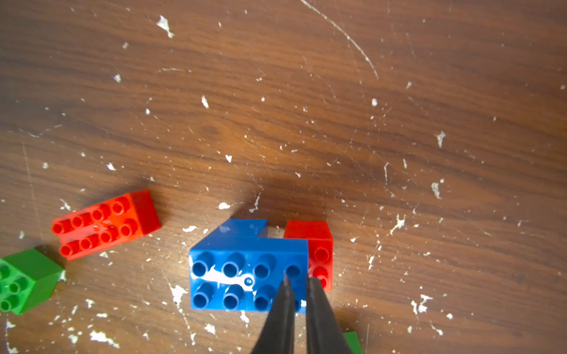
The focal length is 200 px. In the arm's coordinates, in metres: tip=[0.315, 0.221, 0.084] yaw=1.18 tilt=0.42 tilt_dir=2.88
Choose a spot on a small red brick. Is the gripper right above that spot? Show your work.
Small red brick: at (319, 245)
Spot straight below the gripper: (298, 242)
Offset right in the picture ≈ 0.015 m
Offset up in the picture ≈ 0.011 m
Picture right, in the arm's axes = (cos(yaw), sin(yaw)) = (cos(1.18), sin(1.18)) = (0.381, 0.925)
Picture up, in the arm's axes = (-sin(yaw), cos(yaw)) = (-0.925, 0.381)
Move = offset right * picture right + offset up * picture up = 0.015 * (0.381, 0.925) + 0.011 * (-0.925, 0.381) = (-0.004, 0.018) m
Target = tip + move = (0.315, 0.221) + (-0.004, 0.018) = (0.311, 0.239) m
Length of the move = sqrt((-0.004)^2 + 0.018^2) = 0.018 m
Lined up (within 0.02 m)? 0.018 < 0.02, so yes
